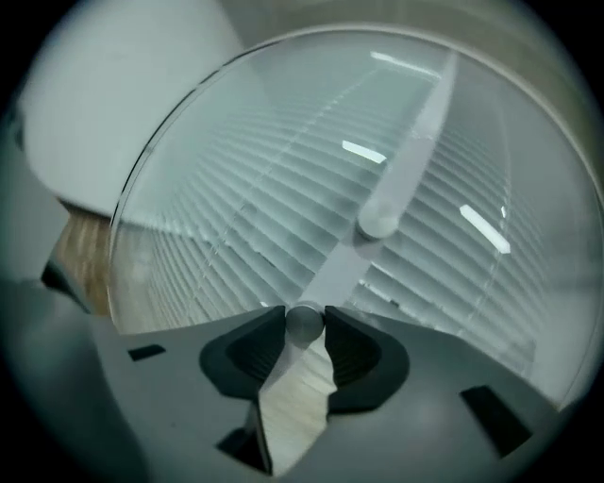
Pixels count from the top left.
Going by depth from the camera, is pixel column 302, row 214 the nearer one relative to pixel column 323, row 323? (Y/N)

N.

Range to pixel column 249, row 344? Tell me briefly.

0.064 meters, roughly.

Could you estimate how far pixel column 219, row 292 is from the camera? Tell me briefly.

About 0.183 meters.

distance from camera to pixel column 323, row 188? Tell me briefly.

0.159 meters from the camera.

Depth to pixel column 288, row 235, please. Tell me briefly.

0.162 meters from the camera.

